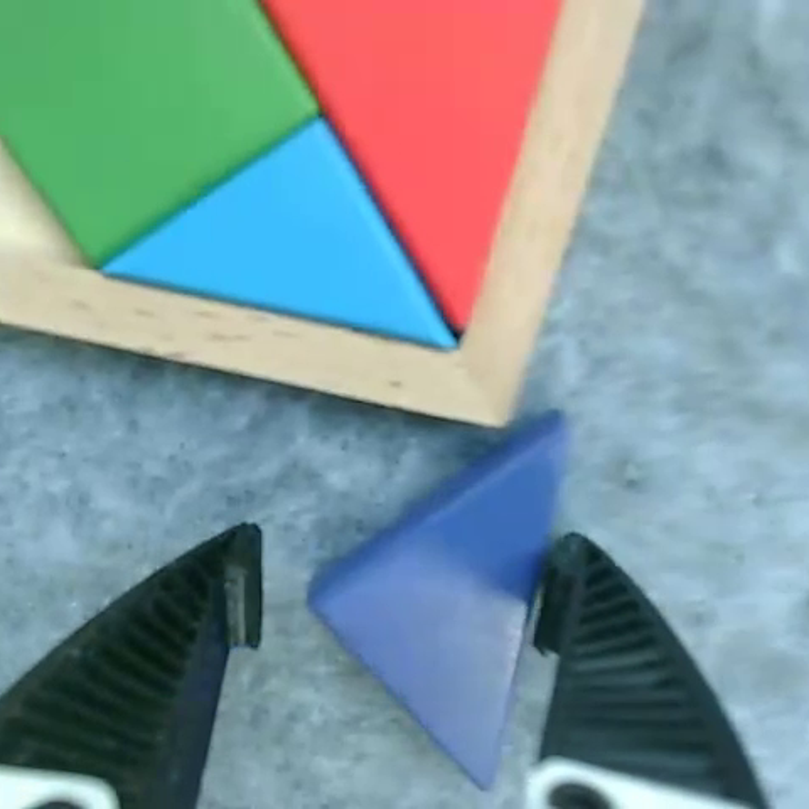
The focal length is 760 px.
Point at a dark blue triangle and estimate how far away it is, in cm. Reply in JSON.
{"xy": [452, 590], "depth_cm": 11.3}
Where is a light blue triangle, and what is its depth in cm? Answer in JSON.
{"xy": [292, 238], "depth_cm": 9.7}
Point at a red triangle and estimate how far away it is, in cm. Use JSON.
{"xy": [428, 118], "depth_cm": 9.2}
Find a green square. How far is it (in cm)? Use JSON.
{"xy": [117, 118], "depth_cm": 9.3}
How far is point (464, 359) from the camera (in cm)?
10.2
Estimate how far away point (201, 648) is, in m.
0.099
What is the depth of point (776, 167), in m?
0.100
